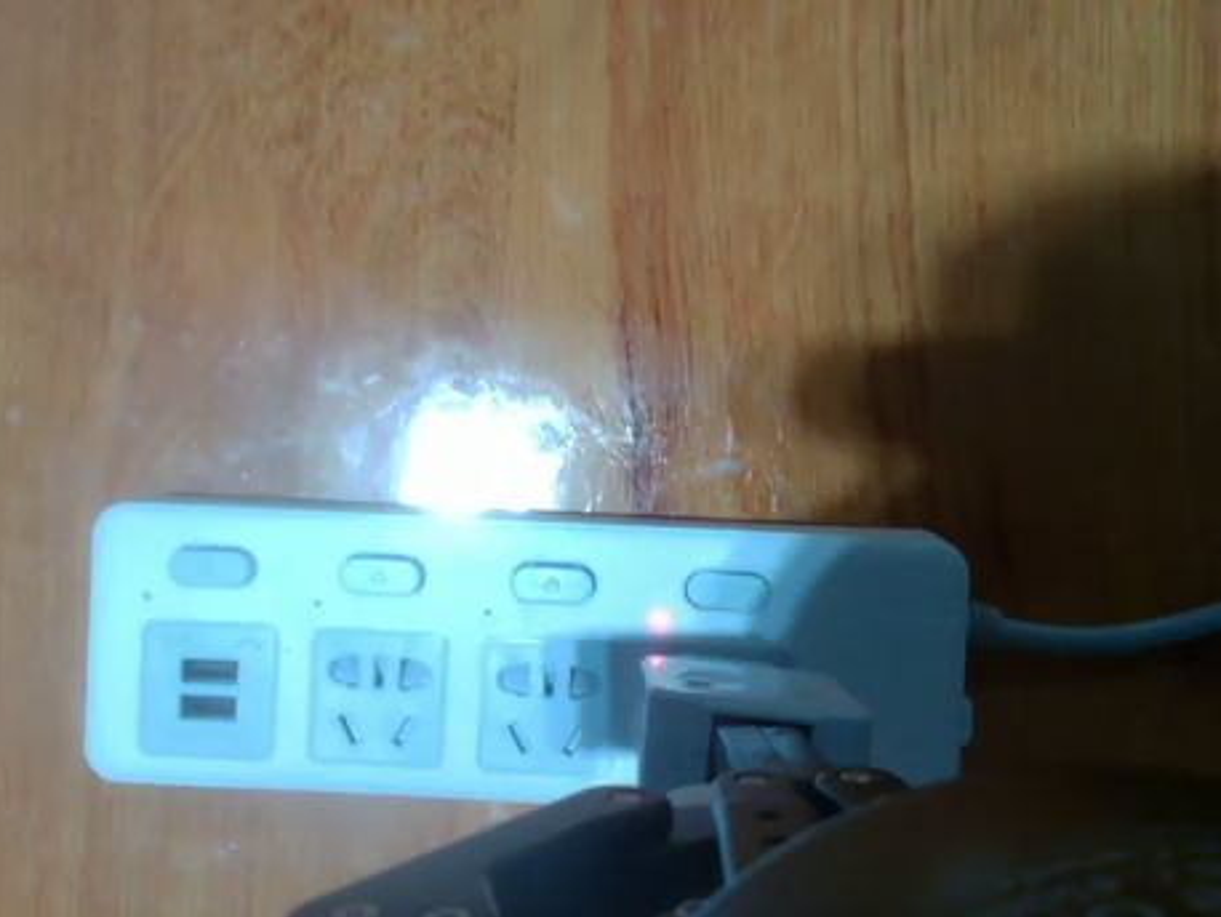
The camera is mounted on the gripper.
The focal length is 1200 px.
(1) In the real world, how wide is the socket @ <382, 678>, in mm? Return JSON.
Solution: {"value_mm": 32}
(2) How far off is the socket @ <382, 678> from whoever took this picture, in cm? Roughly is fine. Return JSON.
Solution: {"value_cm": 29}
